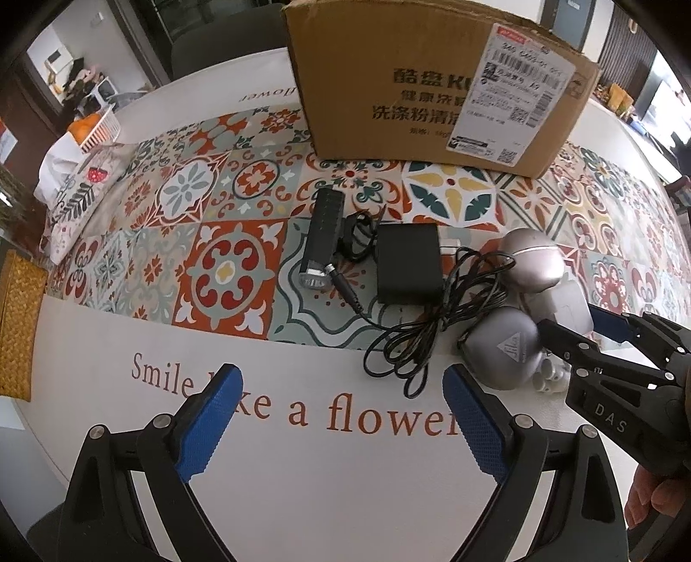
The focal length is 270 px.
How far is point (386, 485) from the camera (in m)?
0.14
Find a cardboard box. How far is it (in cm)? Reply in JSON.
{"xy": [461, 82], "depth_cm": 12.7}
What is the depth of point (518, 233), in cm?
16.2
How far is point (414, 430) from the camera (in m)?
0.15
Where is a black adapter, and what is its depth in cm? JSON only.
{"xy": [409, 256], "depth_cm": 16.0}
